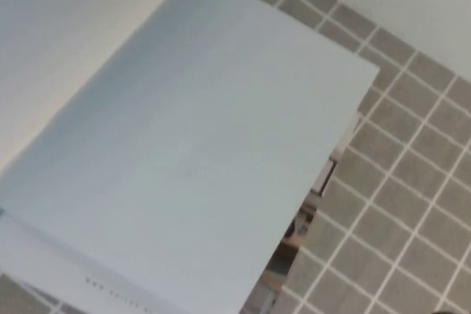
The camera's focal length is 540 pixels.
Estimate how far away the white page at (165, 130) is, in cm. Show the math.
Actual size ≈ 20.1 cm
Opposite edges: (87, 85), (297, 207)
Apparent size = √((297 − 87)² + (207 − 85)²) = 243 px
Depth = focal length × actual size / apparent size = 540 × 20.1 / 243 = 44.7 cm
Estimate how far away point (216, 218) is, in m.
0.408
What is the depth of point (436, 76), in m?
0.561
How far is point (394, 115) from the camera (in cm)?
53.0
